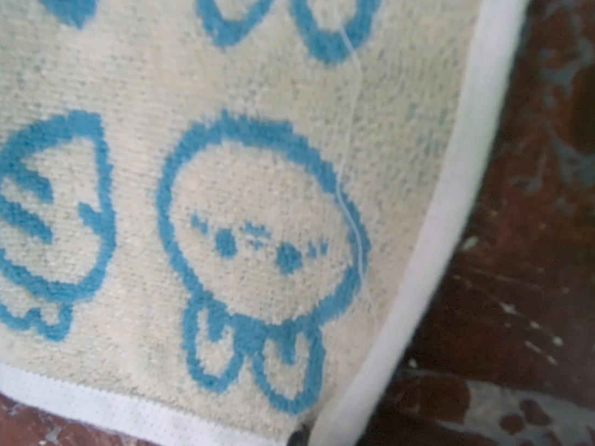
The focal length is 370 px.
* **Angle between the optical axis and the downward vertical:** 22°
